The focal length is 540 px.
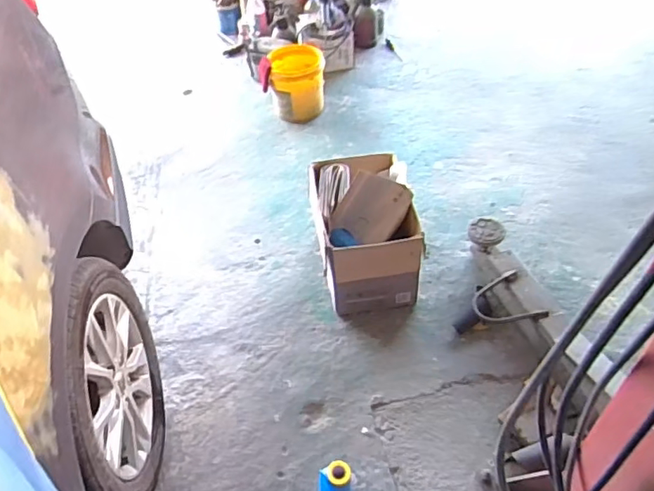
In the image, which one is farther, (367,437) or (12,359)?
(367,437)

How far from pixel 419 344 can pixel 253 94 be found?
1628 millimetres

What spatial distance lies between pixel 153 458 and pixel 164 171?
1367 mm

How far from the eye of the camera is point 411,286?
172.2cm

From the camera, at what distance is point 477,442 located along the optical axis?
1445mm

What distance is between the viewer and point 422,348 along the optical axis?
165.5cm

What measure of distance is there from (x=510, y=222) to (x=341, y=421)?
106.7 centimetres

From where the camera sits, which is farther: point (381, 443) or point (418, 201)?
point (418, 201)

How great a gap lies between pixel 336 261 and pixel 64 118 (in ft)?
2.630

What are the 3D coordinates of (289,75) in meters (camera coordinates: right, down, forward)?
(-0.173, -0.775, 2.487)

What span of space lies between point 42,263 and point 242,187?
1.410 meters

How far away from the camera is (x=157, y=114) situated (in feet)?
8.873

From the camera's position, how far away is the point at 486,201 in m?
2.182

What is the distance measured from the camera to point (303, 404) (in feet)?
5.142

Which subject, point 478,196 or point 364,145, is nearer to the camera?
point 478,196

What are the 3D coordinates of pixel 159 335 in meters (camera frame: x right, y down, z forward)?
(-0.549, 0.295, 1.776)

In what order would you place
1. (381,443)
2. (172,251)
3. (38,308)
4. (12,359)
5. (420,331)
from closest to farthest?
(12,359)
(38,308)
(381,443)
(420,331)
(172,251)

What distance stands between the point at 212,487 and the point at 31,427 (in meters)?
0.727

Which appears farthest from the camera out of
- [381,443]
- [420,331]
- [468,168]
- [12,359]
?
[468,168]

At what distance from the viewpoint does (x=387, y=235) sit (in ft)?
5.720

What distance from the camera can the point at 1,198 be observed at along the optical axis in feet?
2.864

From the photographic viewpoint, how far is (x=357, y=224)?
1780mm

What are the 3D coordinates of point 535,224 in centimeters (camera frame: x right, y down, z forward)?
(78.8, -8.0, 206.1)
